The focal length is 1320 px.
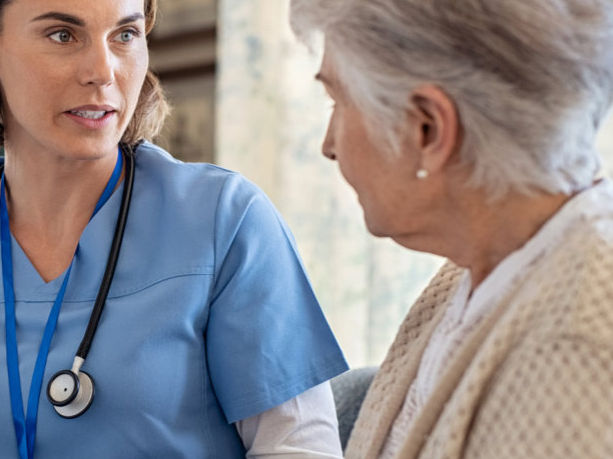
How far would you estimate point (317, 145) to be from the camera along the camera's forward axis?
2.99 meters

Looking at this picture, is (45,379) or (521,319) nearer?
(521,319)

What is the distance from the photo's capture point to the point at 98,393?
4.81 feet

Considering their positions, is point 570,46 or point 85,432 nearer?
point 570,46

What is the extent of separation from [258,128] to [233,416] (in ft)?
5.55

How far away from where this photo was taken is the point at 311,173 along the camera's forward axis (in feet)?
9.77

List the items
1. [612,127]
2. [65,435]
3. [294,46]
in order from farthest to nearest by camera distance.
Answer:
[294,46], [612,127], [65,435]

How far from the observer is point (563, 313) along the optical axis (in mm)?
887

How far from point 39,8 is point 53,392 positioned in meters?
0.44

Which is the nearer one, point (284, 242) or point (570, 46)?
point (570, 46)

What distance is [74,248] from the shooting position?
1563 mm

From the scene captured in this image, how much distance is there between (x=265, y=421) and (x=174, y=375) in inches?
4.9

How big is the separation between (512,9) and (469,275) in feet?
0.87

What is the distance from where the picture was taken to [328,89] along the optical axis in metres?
1.05

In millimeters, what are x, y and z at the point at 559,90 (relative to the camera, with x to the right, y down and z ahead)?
(172, -96, 952)

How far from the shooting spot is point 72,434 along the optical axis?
4.82ft

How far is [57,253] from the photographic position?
1565mm

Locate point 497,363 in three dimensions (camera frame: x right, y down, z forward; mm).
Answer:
(128, 92, 930)

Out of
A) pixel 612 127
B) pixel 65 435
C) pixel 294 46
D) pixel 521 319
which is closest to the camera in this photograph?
pixel 521 319

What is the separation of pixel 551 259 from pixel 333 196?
79.0 inches

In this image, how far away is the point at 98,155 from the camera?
153cm

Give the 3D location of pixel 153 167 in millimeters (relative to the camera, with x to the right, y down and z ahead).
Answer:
(-189, -77, 1629)

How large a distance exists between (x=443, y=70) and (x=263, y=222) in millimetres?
658
